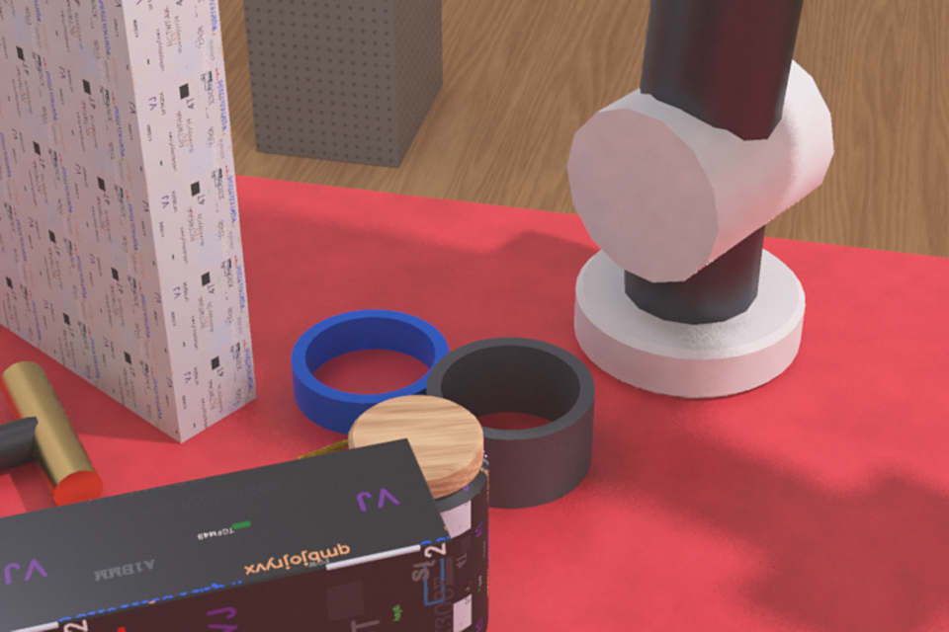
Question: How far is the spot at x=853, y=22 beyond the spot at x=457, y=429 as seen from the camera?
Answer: around 2.76 m

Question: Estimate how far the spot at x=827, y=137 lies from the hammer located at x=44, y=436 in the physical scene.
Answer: around 0.47 m

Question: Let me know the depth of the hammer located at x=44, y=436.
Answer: around 0.92 m

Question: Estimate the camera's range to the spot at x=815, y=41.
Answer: around 3.45 m

